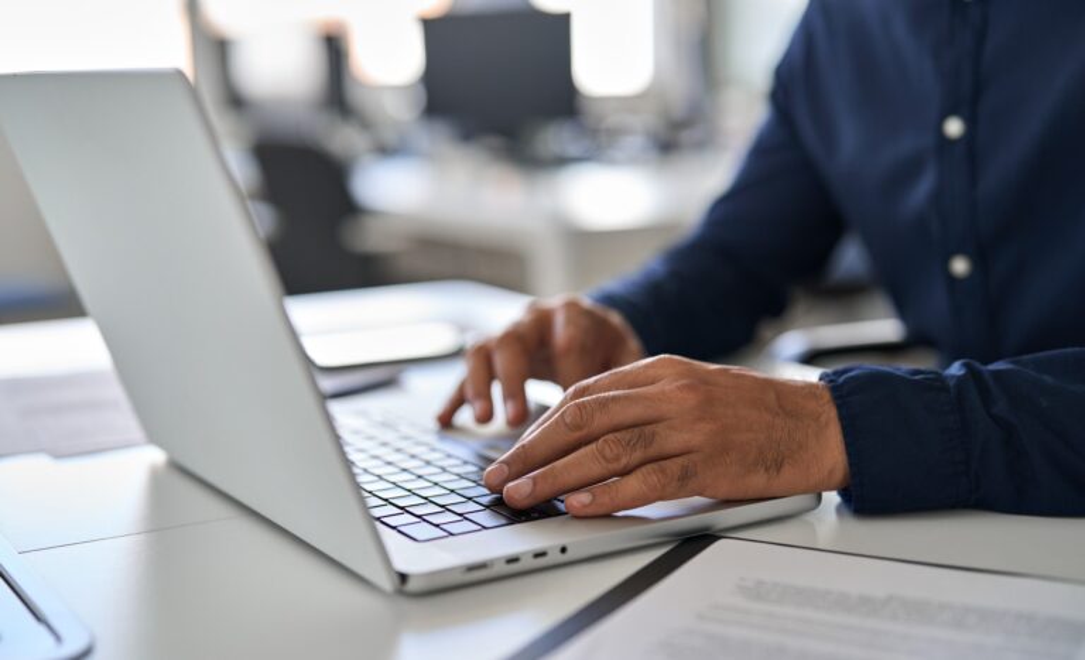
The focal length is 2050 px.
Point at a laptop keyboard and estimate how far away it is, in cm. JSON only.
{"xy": [424, 481], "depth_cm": 111.3}
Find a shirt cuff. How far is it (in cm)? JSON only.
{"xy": [900, 440], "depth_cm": 107.1}
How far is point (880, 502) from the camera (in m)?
1.07
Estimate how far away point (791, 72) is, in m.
1.58
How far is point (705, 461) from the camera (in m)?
1.04
